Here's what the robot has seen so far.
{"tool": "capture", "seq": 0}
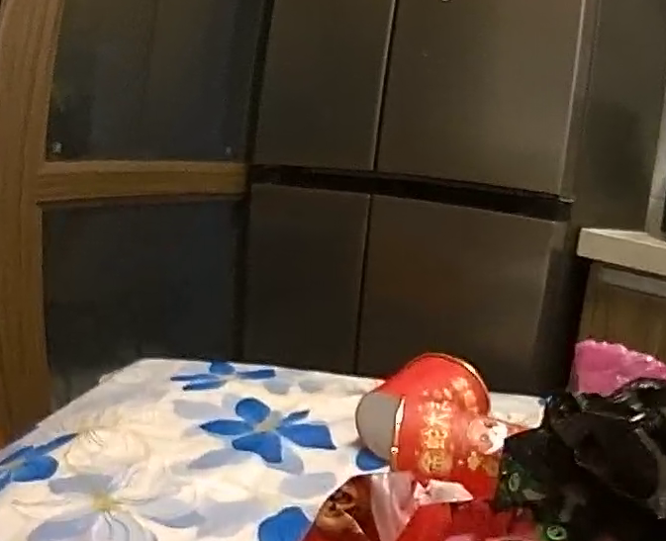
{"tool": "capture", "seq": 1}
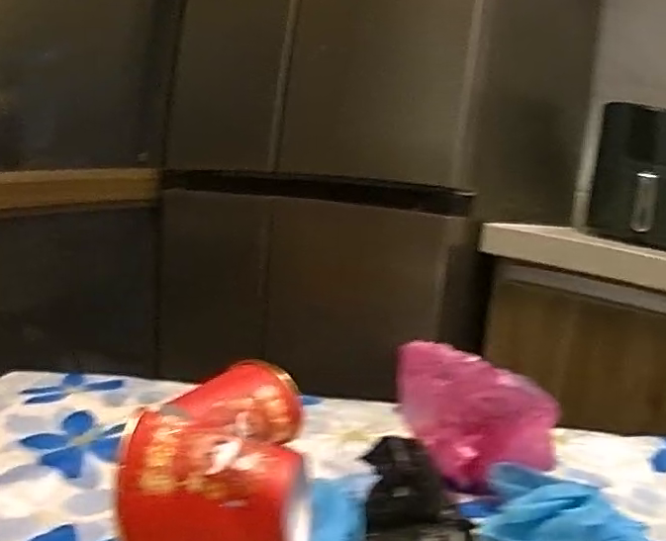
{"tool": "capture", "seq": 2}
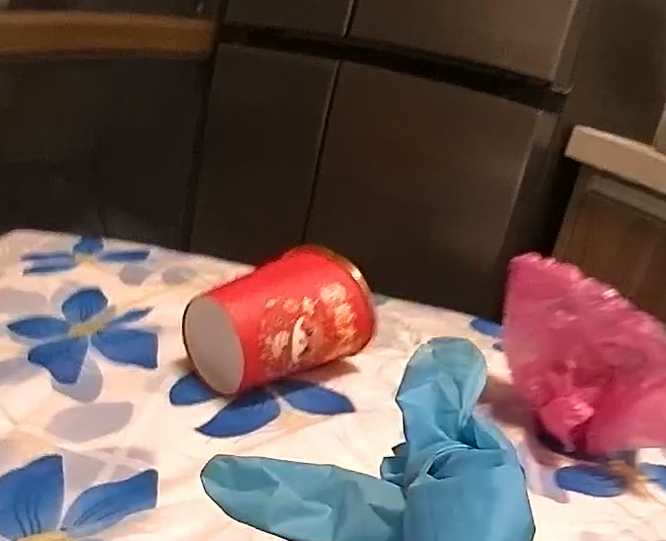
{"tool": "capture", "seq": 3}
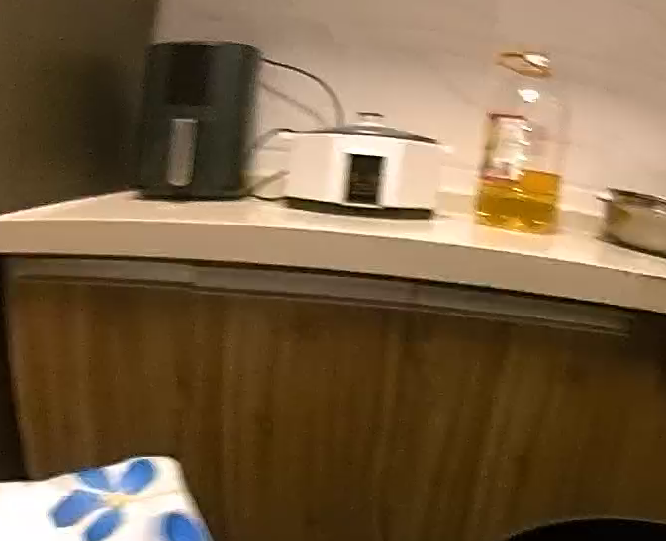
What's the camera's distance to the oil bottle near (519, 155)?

40.7 inches

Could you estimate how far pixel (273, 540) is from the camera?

33.5 inches

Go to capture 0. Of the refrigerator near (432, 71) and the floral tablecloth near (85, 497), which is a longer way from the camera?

The refrigerator

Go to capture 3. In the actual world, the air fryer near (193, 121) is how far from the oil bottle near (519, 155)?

22.9 inches

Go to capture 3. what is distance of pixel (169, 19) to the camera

50.7 inches

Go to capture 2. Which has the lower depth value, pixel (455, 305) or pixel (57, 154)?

Pixel (455, 305)

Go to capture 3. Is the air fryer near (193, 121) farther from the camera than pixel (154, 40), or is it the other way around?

Pixel (154, 40)

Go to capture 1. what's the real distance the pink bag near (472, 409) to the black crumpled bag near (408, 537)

5.7 inches

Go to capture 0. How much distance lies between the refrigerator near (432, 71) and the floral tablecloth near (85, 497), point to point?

35.9 inches

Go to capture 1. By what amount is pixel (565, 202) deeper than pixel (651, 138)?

9.5 inches

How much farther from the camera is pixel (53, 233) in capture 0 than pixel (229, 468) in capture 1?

32.6 inches

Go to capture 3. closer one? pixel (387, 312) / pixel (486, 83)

Pixel (387, 312)

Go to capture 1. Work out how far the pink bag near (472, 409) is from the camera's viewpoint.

14.9 inches

